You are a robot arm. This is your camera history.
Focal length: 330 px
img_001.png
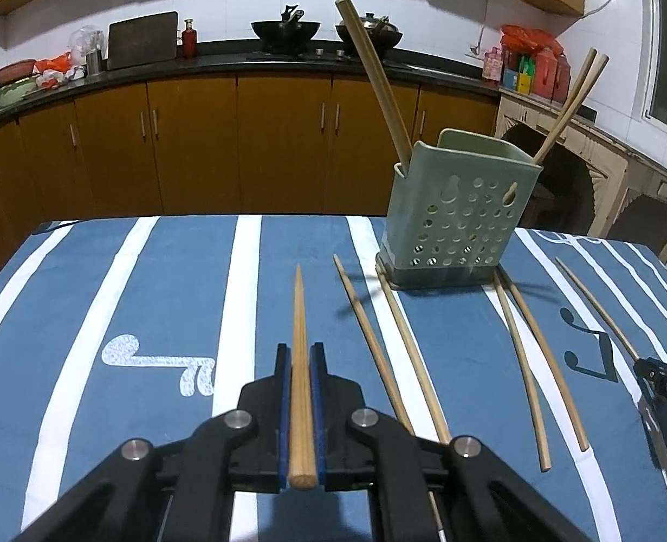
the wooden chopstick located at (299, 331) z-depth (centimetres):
14
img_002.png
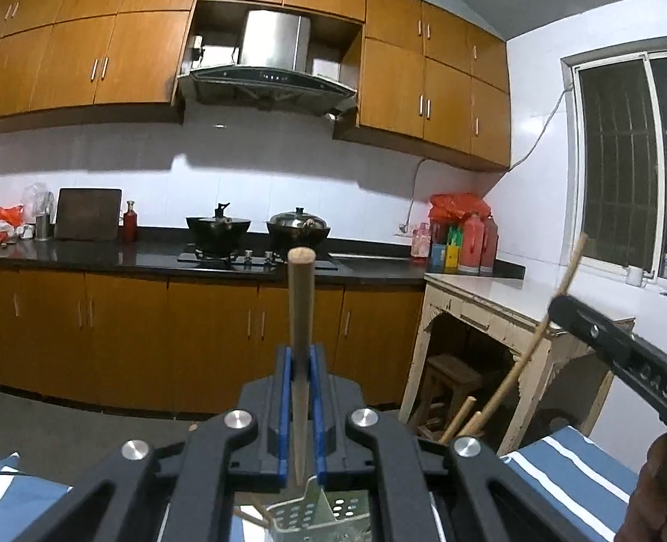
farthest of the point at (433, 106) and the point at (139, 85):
point at (433, 106)
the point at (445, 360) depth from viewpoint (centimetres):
146
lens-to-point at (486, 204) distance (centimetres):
212
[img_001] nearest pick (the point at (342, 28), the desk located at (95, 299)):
desk located at (95, 299)
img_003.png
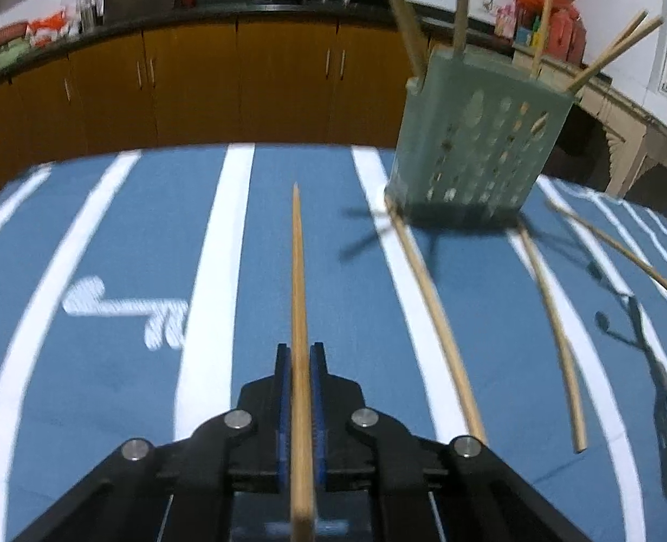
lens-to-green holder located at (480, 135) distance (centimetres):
21
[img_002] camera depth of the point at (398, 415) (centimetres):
167
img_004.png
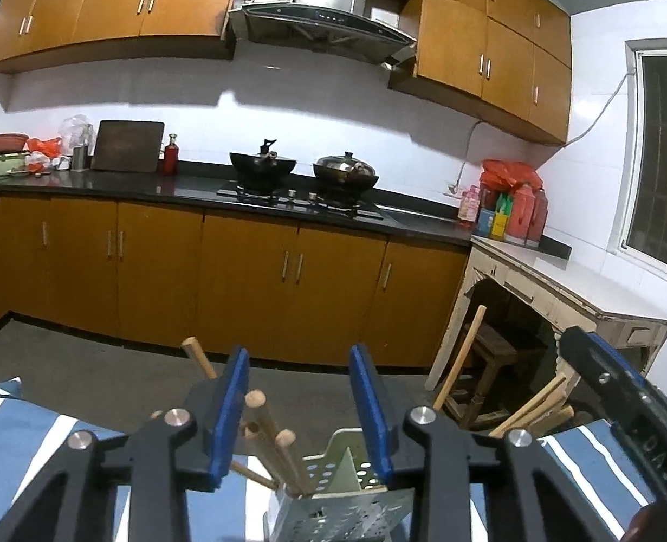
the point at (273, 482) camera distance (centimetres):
21
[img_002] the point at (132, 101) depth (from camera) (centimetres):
120
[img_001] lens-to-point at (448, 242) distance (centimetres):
30
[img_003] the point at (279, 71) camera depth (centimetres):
114
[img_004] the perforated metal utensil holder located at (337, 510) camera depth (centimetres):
21
